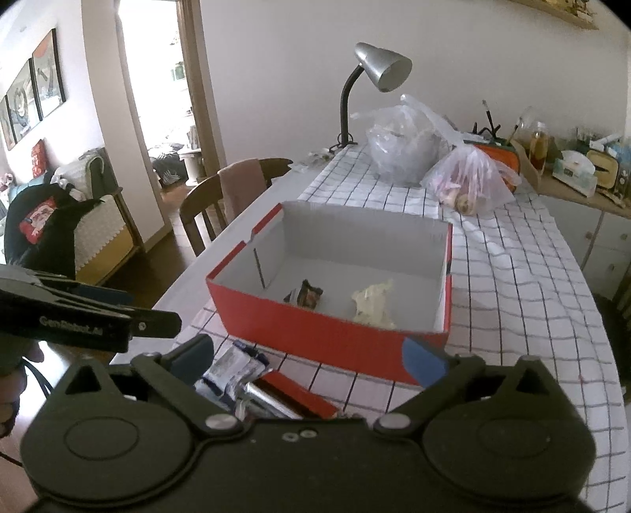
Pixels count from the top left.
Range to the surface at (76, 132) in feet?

Measured from the camera, the surface at (76, 132) is 4.9 feet away.

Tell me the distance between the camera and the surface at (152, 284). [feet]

From the viewpoint of this photo, the surface at (152, 284) is 5.9 feet away.

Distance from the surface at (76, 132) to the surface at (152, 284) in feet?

The vector from the surface at (152, 284) to the surface at (76, 132) has a length of 4.4 feet.

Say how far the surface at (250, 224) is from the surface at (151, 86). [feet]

Going straight from the surface at (250, 224) to the surface at (151, 86) covers 9.3 feet.

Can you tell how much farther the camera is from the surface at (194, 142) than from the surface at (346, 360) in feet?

Along the depth axis, the surface at (194, 142) lies beyond the surface at (346, 360) by 8.3 feet.

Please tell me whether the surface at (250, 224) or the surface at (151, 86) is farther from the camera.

Of the surface at (250, 224) and the surface at (151, 86), the more distant from the viewpoint is the surface at (151, 86).

